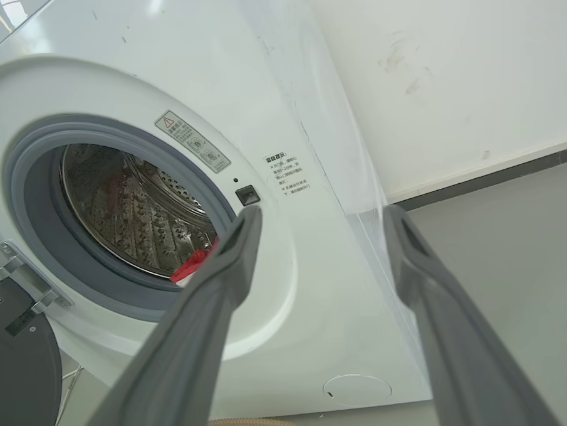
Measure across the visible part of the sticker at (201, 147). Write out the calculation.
True size ≈ 8.2 cm
Endpoints: (162, 116), (225, 167)
Size in the image = √((225 − 162)² + (167 − 116)²) = 81 px
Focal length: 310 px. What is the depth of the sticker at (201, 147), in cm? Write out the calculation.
Depth = focal length × true size / size in the image = 310 × 8.2 / 81 = 31.4 cm
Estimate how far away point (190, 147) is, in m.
0.34
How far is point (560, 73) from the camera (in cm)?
77.4
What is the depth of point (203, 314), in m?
0.07
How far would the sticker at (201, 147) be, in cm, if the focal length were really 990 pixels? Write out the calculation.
Depth = focal length × true size / size in the image = 990 × 8.2 / 81 = 100.2 cm
